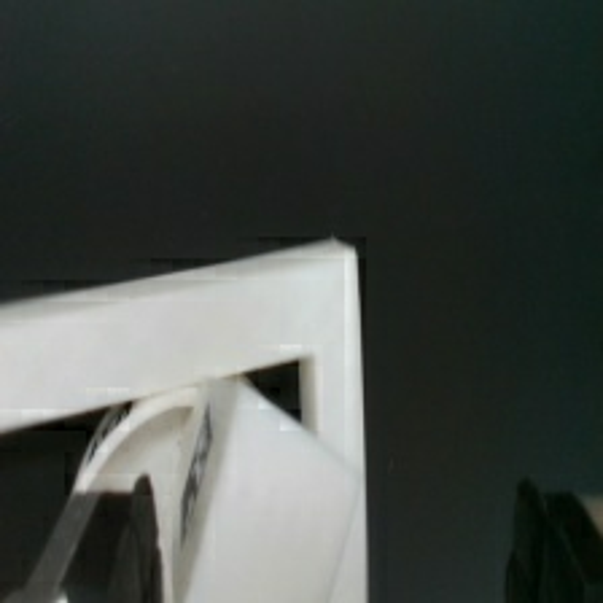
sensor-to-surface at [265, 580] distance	4.1 inches
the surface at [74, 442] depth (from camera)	6.9 inches
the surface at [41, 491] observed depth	6.8 inches
